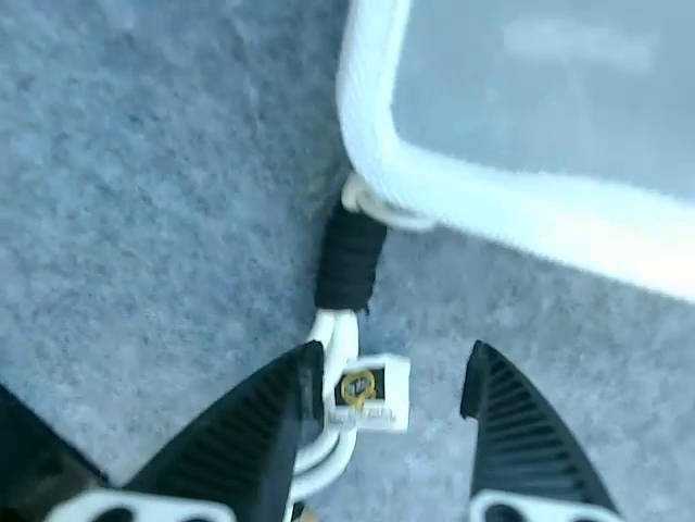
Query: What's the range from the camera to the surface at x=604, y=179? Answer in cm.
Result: 13.9 cm.
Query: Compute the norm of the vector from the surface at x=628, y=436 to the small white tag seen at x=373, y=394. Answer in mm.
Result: The distance is about 89 mm.
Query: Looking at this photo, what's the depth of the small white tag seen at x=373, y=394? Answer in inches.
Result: 6.1 in.
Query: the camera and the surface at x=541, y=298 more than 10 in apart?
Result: no
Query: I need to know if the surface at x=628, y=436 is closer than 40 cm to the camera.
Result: yes
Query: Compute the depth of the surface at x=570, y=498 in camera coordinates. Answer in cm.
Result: Maybe 7.8 cm.
